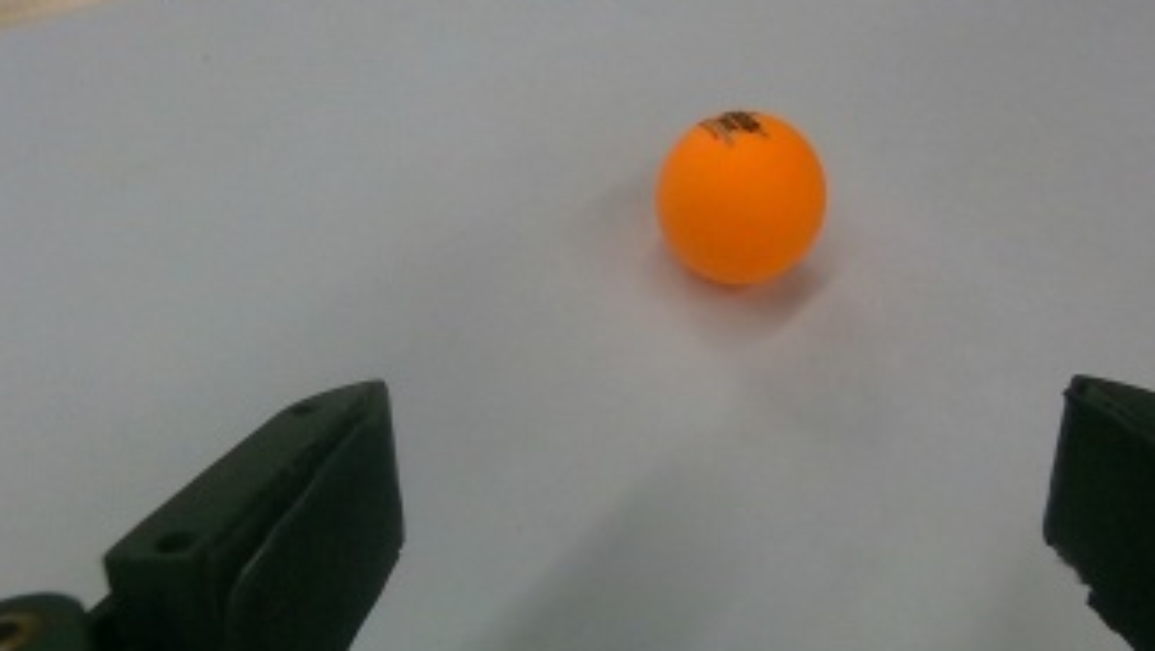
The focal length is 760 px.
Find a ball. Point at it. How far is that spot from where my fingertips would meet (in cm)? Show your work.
Where the fingertips would meet: pixel (712, 418), depth ~ 11.4 cm
Ball: pixel (743, 197), depth ~ 16.5 cm
Ahead = object depth - fingertip depth = 16.5 - 11.4 = 5.1 cm
Right of the fingertips ~ 1.1 cm
Down from the fingertips ~ -4.4 cm
Total distance = sqrt(ahead**2 + right**2 + down**2) = sqrt(5.1**2 + 1.1**2 + (-4.4)**2) = 6.8 cm
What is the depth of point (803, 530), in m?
0.157
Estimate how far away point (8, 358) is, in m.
0.165
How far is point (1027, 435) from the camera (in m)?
0.174
